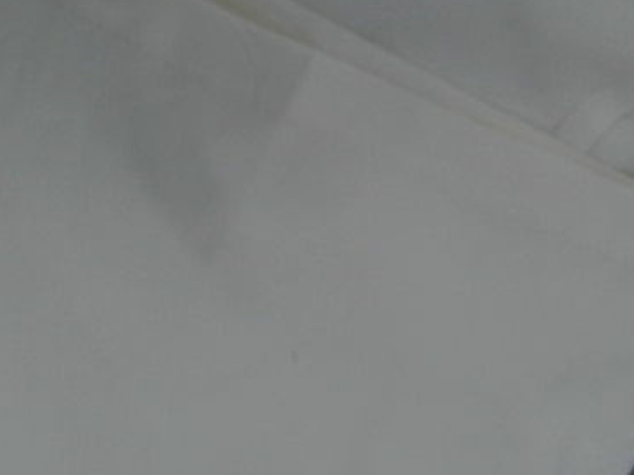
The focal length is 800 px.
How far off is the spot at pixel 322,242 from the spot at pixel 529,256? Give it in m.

Close to 0.063 m.

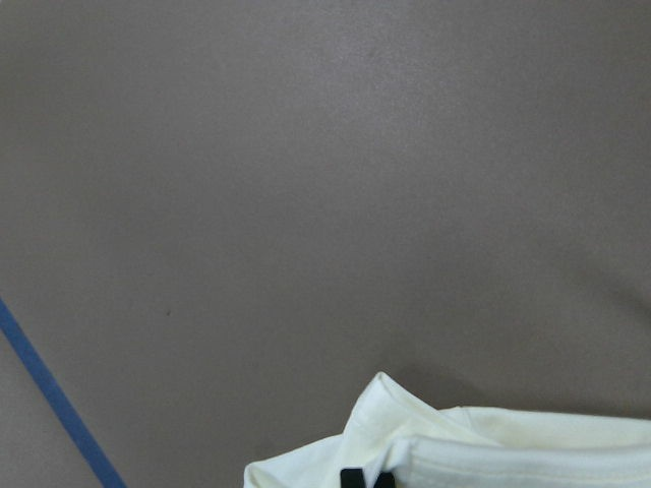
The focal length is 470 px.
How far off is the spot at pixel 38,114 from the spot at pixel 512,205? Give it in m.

Close to 0.254 m.

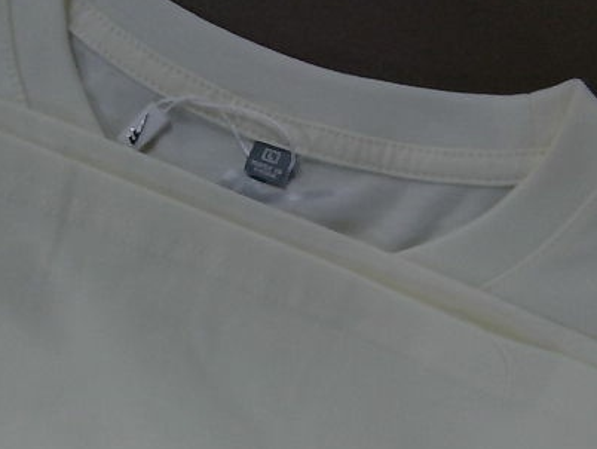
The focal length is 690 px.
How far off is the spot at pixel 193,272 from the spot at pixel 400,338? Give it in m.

Close to 0.073 m.

